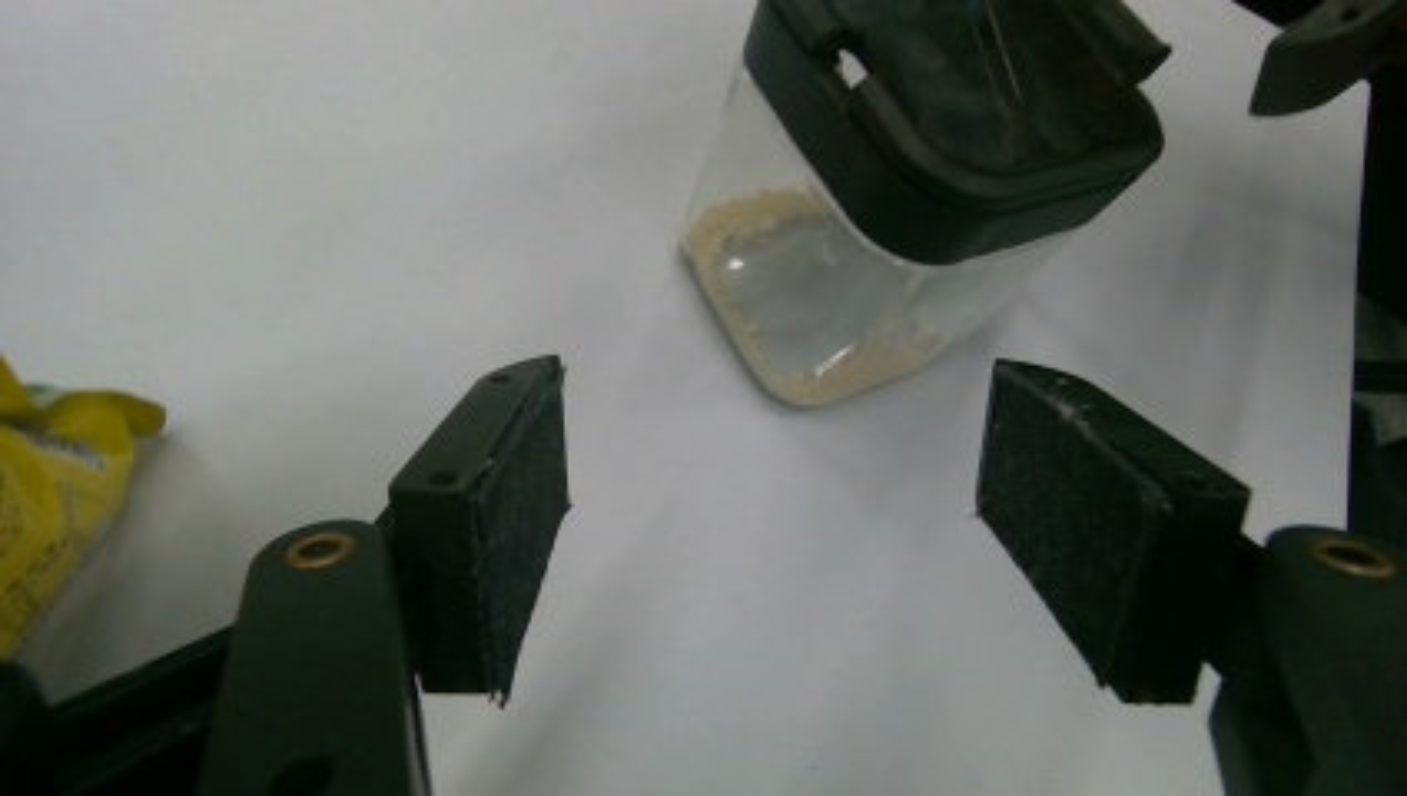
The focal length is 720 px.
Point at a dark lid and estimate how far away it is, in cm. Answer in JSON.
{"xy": [990, 137], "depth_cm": 13.4}
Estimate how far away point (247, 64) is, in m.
0.206
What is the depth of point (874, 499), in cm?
19.3
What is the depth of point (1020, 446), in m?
0.096
